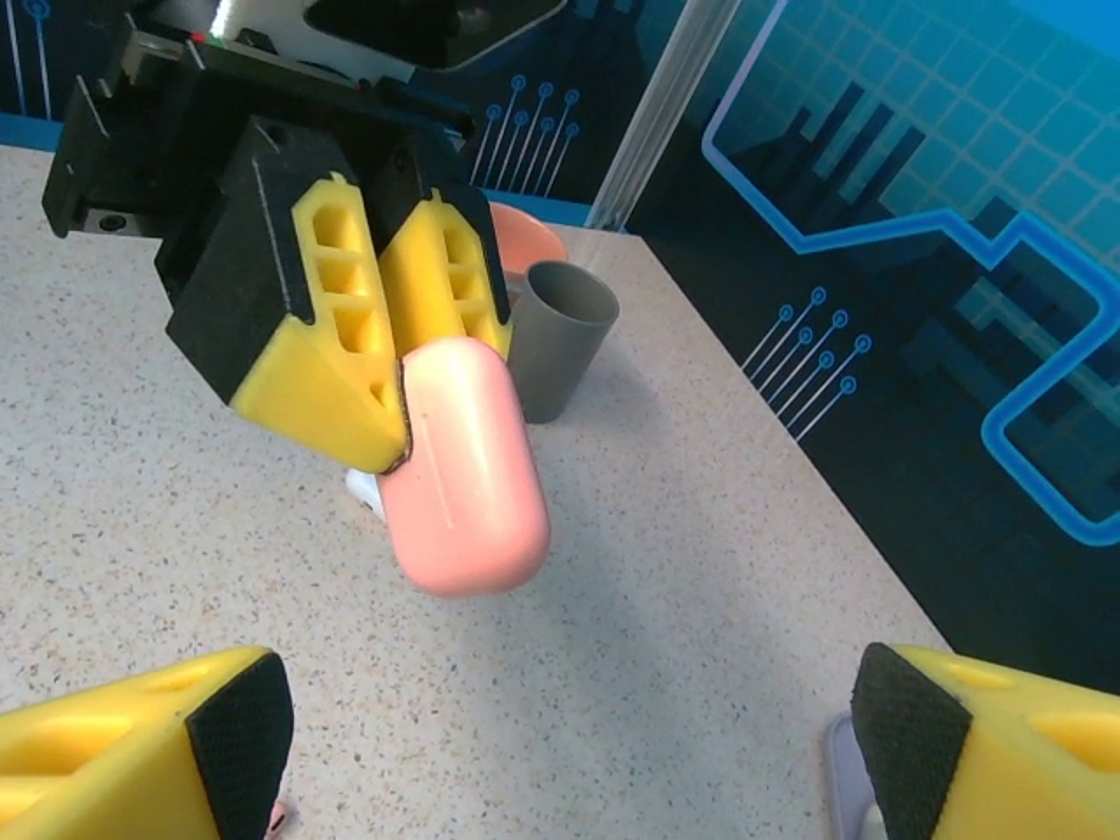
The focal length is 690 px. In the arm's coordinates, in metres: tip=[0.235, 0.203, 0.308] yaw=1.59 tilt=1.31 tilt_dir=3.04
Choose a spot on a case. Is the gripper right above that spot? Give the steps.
Case: pixel (459, 469)
Where the gripper would land: below the picture
Offset right in the picture ≈ -0.015 m
Offset up in the picture ≈ 0.059 m
Picture right, in the arm's axes = (cos(yaw), sin(yaw)) = (cos(1.59), sin(1.59)) = (-0.019, 1.000)
Picture up, in the arm's axes = (-sin(yaw), cos(yaw)) = (-1.000, -0.019)
Move = offset right × picture right + offset up × picture up = -0.015 × (-0.019, 1.000) + 0.059 × (-1.000, -0.019) = (-0.059, -0.016) m
Goal = tip + move = (0.235, 0.203) + (-0.059, -0.016) = (0.176, 0.187) m
Length of the move = √((-0.059)² + (-0.016)²) = 0.061 m
Lined up (within 0.02 m)? 0.061 ≥ 0.02, so no
